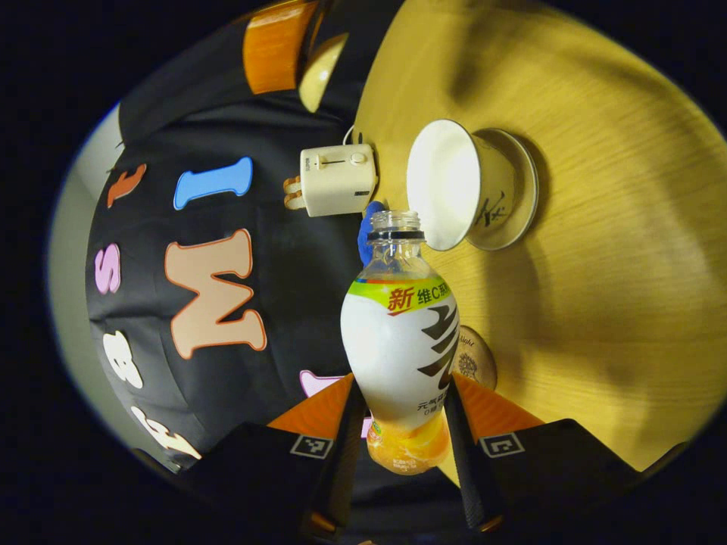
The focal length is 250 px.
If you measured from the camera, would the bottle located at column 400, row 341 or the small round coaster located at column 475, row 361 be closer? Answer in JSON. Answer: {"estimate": "bottle"}
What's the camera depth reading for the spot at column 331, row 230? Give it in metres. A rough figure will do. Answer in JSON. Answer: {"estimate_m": 0.68}
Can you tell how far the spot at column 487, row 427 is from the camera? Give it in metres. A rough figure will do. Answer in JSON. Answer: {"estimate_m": 0.07}
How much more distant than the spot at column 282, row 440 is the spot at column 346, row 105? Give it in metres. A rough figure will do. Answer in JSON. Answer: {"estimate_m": 0.51}
